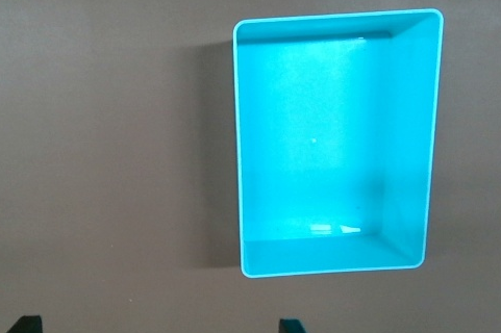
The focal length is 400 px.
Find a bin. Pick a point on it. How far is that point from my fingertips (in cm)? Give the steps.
Where the fingertips would meet: pixel (164, 328), depth ≈ 16.4 cm
Bin: pixel (412, 138), depth ≈ 52.6 cm
Ahead = object depth - fingertip depth = 52.6 - 16.4 = 36.2 cm
Right of the fingertips ≈ 30.2 cm
Down from the fingertips ≈ -11.6 cm
Straight-line distance = √(ahead² + right² + down²) = √(36.2² + 30.2² + (-11.6)²) = 48.5 cm
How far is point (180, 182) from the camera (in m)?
0.604
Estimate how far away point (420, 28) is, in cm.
49.2
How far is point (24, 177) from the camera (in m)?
0.601
